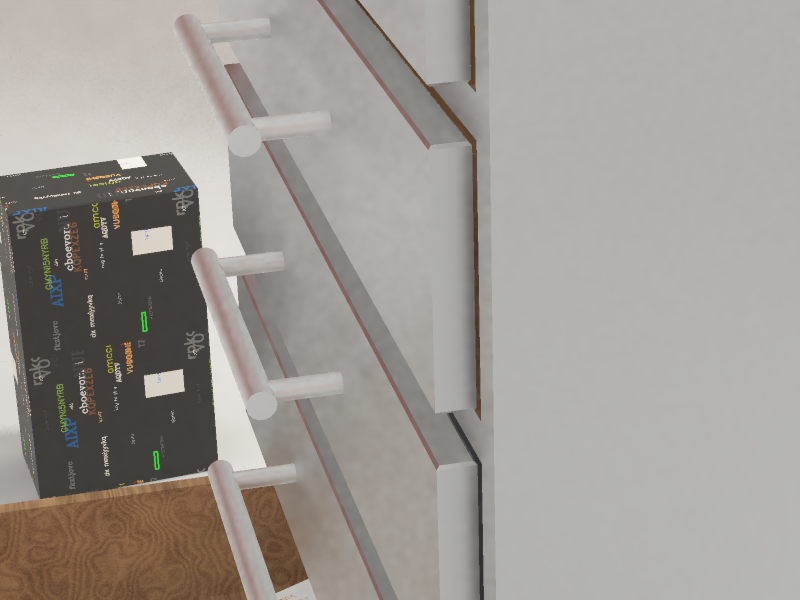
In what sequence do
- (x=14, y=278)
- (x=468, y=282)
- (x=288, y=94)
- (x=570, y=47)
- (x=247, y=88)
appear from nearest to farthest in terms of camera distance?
(x=570, y=47) < (x=468, y=282) < (x=288, y=94) < (x=247, y=88) < (x=14, y=278)

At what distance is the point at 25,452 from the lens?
1.20 metres

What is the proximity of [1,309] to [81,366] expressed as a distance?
0.937 feet

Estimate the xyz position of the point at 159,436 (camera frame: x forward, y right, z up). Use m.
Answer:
(1.173, -0.135, -0.077)

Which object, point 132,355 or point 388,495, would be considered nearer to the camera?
point 388,495

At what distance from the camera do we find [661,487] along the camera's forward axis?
23.14 inches

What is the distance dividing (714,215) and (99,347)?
0.64 metres

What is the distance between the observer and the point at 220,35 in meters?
0.79

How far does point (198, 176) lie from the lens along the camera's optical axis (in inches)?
64.21

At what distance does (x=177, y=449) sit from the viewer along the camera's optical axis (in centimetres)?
118.0

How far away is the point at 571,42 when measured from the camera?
52.8 centimetres

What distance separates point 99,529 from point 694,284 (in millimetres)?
513

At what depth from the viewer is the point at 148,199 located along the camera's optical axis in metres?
1.12

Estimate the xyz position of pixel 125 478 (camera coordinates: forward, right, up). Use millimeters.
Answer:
(1176, -155, -101)

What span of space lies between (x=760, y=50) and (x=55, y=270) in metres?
0.64

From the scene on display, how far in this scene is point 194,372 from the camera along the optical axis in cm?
116.5
